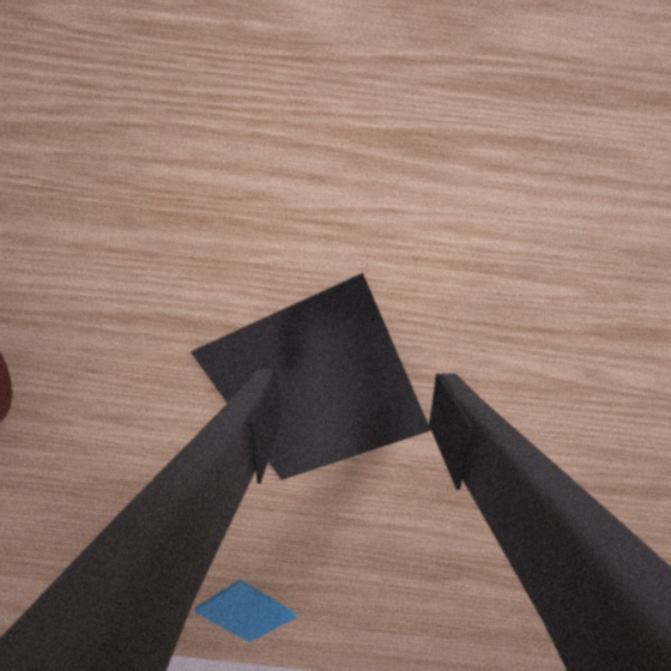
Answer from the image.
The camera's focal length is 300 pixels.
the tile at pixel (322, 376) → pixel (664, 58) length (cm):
16
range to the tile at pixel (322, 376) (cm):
14
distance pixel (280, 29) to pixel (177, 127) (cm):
5
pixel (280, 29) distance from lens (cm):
9
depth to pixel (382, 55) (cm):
9
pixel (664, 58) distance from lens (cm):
9
